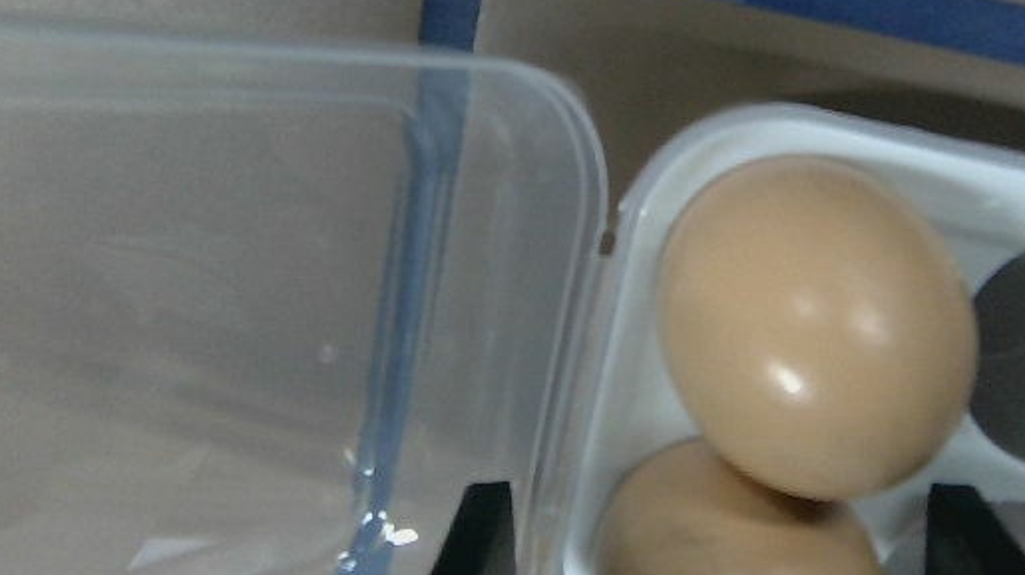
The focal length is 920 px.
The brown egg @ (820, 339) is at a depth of 11 centimeters.
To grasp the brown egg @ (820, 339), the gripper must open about 4 centimeters.
